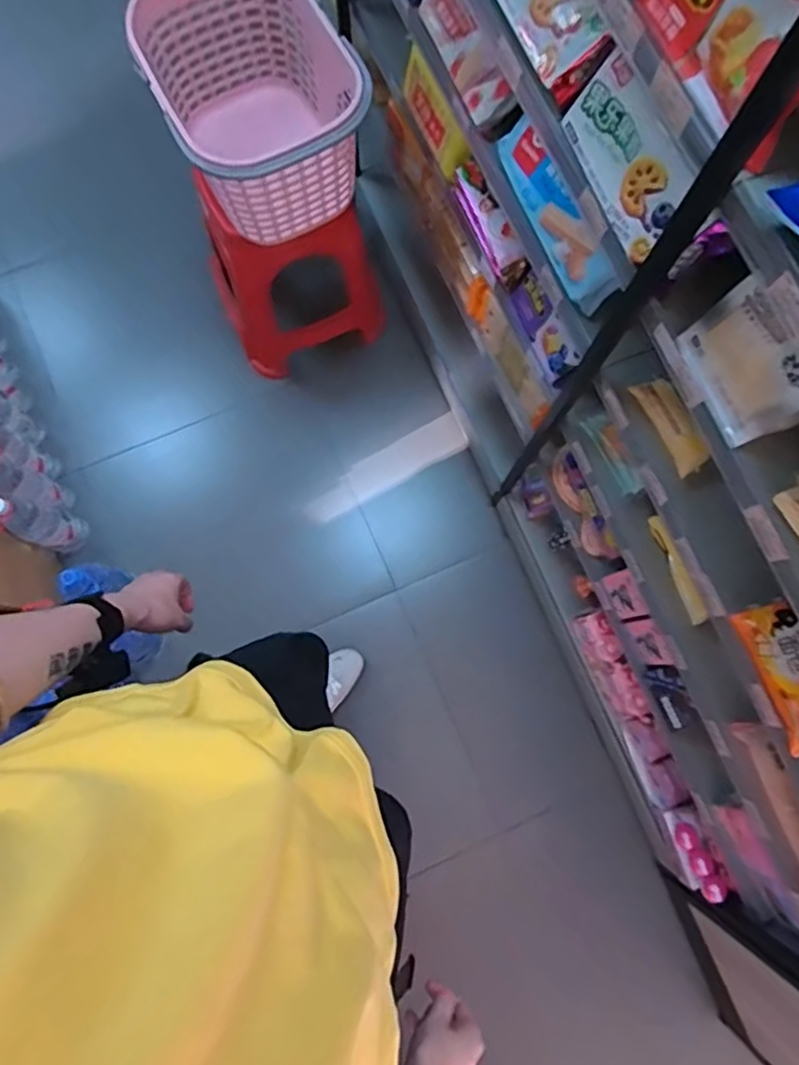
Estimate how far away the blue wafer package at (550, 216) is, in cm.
85.9
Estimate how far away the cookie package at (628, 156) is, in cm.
68.3
